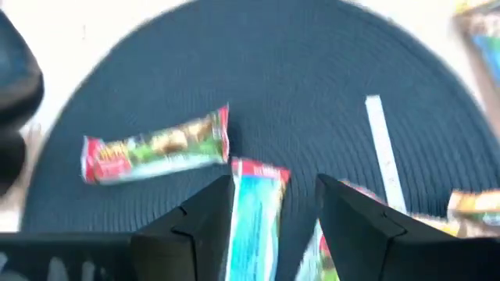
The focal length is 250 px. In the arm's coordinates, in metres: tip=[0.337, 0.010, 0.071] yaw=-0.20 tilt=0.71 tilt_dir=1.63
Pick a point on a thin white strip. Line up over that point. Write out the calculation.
Thin white strip: at (383, 148)
Going straight down, the gripper lands at: (289, 203)
Error right in the picture ≈ 0.066 m
Error up in the picture ≈ 0.035 m
Picture right, in the arm's axes = (cos(yaw), sin(yaw)) = (cos(-0.20), sin(-0.20)) = (0.980, -0.199)
Picture up, in the arm's axes = (-sin(yaw), cos(yaw)) = (0.199, 0.980)
Move = error right × picture right + error up × picture up = 0.066 × (0.980, -0.199) + 0.035 × (0.199, 0.980) = (0.072, 0.021) m
Goal = tip + move = (0.337, 0.010) + (0.072, 0.021) = (0.409, 0.031) m
Length of the move = √(0.072² + 0.021²) = 0.075 m
Lined up to begin with (within 0.02 m)? 0.075 ≥ 0.02, so no
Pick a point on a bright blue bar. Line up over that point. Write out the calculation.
Bright blue bar: at (251, 215)
Going straight down, the gripper lands at: (289, 203)
Error right in the picture ≈ -0.024 m
Error up in the picture ≈ -0.009 m
Picture right, in the arm's axes = (cos(yaw), sin(yaw)) = (cos(-0.20), sin(-0.20)) = (0.980, -0.199)
Picture up, in the arm's axes = (-sin(yaw), cos(yaw)) = (0.199, 0.980)
Move = error right × picture right + error up × picture up = -0.024 × (0.980, -0.199) + (-0.009) × (0.199, 0.980) = (-0.025, -0.004) m
Goal = tip + move = (0.337, 0.010) + (-0.025, -0.004) = (0.312, 0.006) m
Length of the move = √((-0.025)² + (-0.004)²) = 0.025 m
Lined up to begin with (within 0.02 m)? 0.025 ≥ 0.02, so no
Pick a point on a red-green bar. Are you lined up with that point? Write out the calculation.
Red-green bar: at (157, 148)
Going straight down, the gripper lands at: (289, 203)
Error right in the picture ≈ -0.096 m
Error up in the picture ≈ 0.041 m
Picture right, in the arm's axes = (cos(yaw), sin(yaw)) = (cos(-0.20), sin(-0.20)) = (0.980, -0.199)
Picture up, in the arm's axes = (-sin(yaw), cos(yaw)) = (0.199, 0.980)
Move = error right × picture right + error up × picture up = -0.096 × (0.980, -0.199) + 0.041 × (0.199, 0.980) = (-0.086, 0.059) m
Goal = tip + move = (0.337, 0.010) + (-0.086, 0.059) = (0.251, 0.069) m
Length of the move = √((-0.086)² + 0.059²) = 0.104 m
Lined up (within 0.02 m)? 0.104 ≥ 0.02, so no
